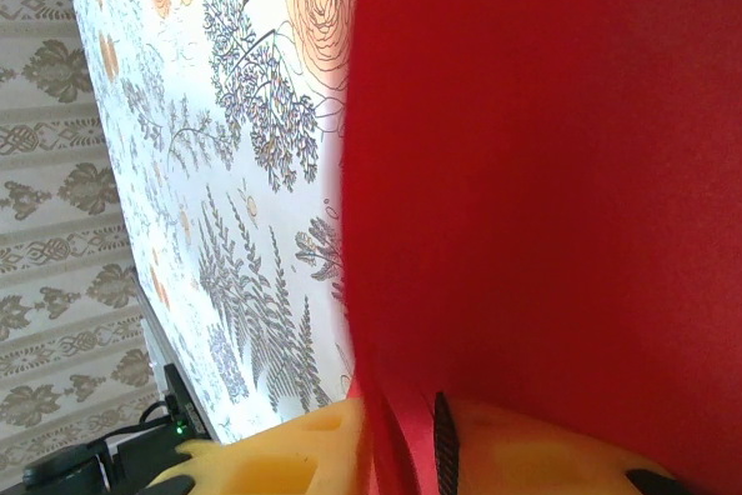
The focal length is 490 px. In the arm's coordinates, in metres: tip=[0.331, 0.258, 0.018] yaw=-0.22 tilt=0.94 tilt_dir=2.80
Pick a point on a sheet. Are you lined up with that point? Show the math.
Sheet: pixel (215, 33)
Going straight down, the gripper lands at: (409, 418)
Gap right in the picture ≈ -0.117 m
Gap up in the picture ≈ 0.075 m
Picture right, in the arm's axes = (cos(yaw), sin(yaw)) = (cos(-0.22), sin(-0.22)) = (0.976, -0.218)
Picture up, in the arm's axes = (-sin(yaw), cos(yaw)) = (0.218, 0.976)
Move = gap right * picture right + gap up * picture up = -0.117 * (0.976, -0.218) + 0.075 * (0.218, 0.976) = (-0.098, 0.099) m
Goal = tip + move = (0.331, 0.258) + (-0.098, 0.099) = (0.233, 0.357) m
Distance to move = sqrt((-0.098)^2 + 0.099^2) = 0.139 m
Lined up (within 0.02 m)? 0.139 >= 0.02, so no
